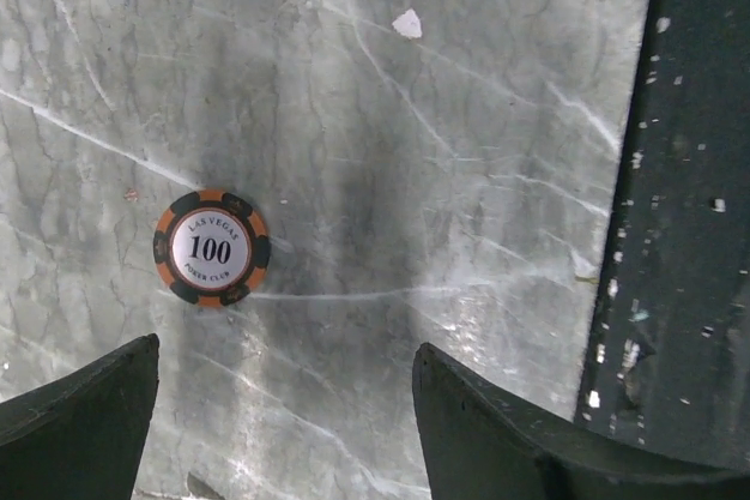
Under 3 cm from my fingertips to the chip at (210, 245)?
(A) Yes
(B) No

B

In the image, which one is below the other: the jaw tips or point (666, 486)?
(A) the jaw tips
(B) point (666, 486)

B

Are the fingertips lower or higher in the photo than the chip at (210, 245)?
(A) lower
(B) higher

A

